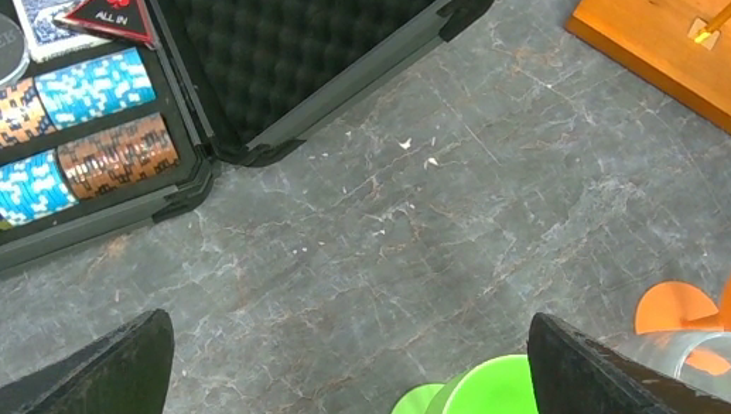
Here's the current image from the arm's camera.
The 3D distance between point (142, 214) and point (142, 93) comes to 8 centimeters.
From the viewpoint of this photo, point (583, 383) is 11 centimeters away.
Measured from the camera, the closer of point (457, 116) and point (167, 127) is point (167, 127).
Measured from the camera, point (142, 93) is 41 centimeters away.
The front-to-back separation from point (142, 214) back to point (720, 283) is 7 centimeters.
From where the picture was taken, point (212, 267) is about 44 centimeters away.
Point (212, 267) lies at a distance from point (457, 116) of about 23 centimeters.
